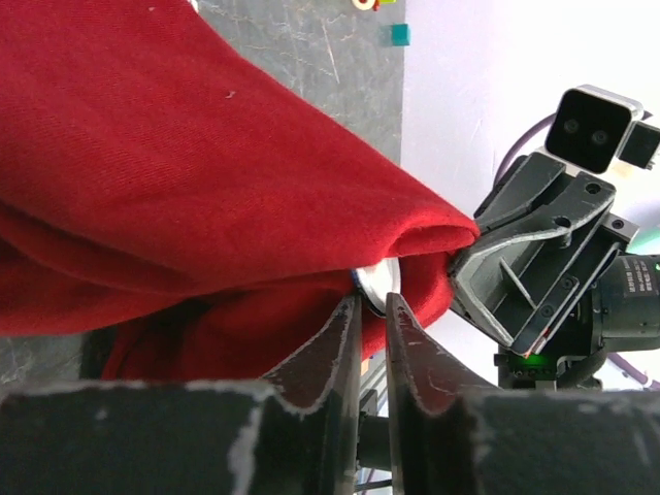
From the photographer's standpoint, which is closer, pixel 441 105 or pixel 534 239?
pixel 534 239

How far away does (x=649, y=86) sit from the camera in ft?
2.262

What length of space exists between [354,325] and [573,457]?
3.75 inches

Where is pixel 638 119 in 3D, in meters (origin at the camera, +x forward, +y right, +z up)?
(0.229, 0.172, 0.072)

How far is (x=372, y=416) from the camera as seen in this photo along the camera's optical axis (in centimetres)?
58.3

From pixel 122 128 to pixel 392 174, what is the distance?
8.1 centimetres

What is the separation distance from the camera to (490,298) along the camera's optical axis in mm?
205

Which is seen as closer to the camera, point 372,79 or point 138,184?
point 138,184

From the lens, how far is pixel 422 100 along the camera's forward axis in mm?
827

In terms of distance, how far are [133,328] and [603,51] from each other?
0.842m

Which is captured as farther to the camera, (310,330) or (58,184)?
(310,330)

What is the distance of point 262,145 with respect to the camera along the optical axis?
0.141m

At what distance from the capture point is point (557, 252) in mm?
220

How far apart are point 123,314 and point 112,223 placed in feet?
0.174

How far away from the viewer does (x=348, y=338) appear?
0.354 feet

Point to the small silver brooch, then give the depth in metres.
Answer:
[382,284], 0.144 metres

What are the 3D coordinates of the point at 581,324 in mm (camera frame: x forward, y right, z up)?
(301, 180, -55)

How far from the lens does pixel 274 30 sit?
34.0cm
